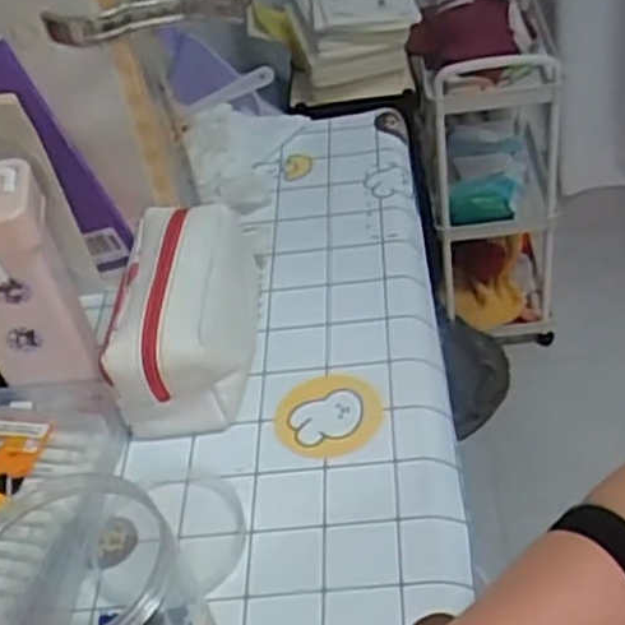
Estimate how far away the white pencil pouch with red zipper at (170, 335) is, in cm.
67.1
